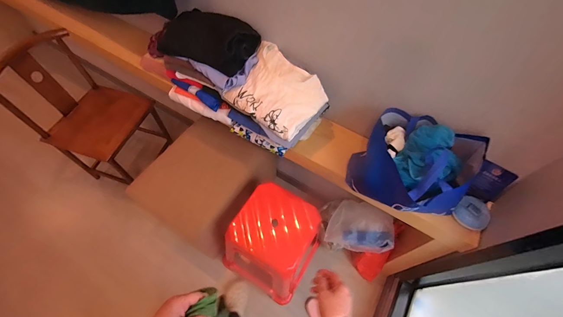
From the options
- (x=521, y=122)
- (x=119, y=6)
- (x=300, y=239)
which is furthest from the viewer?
(x=119, y=6)

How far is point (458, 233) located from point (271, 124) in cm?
61.5

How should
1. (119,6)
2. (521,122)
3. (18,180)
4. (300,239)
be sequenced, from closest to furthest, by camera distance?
(521,122)
(300,239)
(119,6)
(18,180)

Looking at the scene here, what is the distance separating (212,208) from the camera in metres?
1.173

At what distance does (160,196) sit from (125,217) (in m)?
0.193

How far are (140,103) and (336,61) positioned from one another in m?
0.852

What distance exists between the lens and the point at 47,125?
41.40 inches

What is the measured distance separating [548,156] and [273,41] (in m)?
0.765

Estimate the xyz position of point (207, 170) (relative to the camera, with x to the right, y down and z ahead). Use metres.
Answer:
(-0.332, 0.053, 1.150)

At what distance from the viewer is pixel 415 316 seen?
87.3 cm

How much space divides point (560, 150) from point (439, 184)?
0.956 ft

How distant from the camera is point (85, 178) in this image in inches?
51.74

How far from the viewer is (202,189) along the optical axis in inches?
45.51

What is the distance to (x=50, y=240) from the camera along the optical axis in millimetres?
1307

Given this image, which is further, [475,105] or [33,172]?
[33,172]

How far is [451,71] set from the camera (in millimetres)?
659

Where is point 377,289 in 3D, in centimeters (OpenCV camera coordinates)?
(40.9, 55.6, 109.4)

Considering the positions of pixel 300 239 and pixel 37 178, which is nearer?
pixel 300 239

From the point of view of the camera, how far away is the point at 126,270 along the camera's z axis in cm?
117.9

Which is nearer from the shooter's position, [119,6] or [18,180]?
[119,6]

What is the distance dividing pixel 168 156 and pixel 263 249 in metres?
0.544

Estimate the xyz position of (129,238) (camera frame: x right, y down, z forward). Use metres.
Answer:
(-0.677, 0.356, 1.148)

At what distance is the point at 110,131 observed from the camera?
3.604 ft
